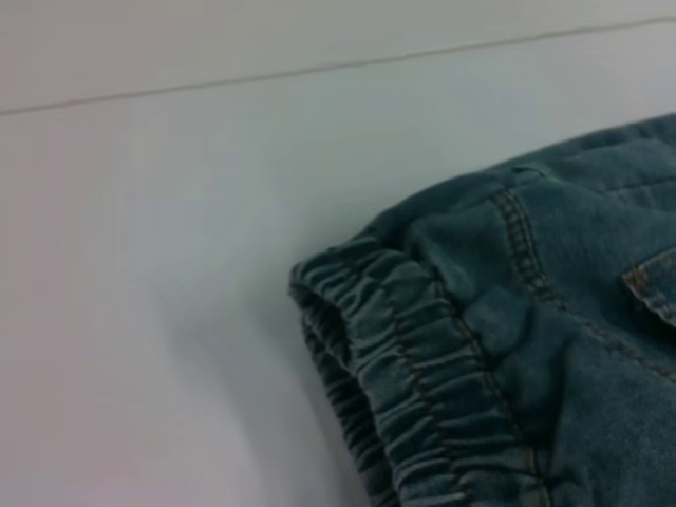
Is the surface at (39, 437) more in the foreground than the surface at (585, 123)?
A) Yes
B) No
A) Yes
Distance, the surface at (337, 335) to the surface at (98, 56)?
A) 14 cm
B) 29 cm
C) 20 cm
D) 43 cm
C) 20 cm
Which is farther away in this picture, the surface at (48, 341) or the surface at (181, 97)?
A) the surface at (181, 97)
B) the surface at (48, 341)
A) the surface at (181, 97)
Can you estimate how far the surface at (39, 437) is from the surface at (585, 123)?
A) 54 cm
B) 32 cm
B) 32 cm
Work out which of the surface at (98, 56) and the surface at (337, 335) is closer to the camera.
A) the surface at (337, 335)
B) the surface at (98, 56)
A) the surface at (337, 335)
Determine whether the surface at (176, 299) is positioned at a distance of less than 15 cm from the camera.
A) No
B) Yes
A) No
